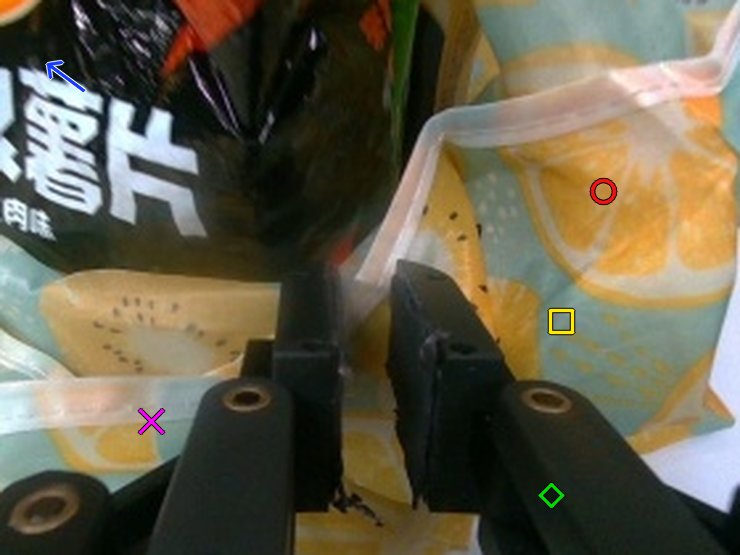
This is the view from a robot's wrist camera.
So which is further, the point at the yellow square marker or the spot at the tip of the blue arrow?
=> I'd go with the point at the yellow square marker.
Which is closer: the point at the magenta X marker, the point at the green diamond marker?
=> The point at the green diamond marker is in front.
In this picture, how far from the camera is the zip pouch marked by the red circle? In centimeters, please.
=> Depth: 11.9 centimetres.
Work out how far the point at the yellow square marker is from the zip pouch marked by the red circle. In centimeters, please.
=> The distance is about 2.8 centimetres.
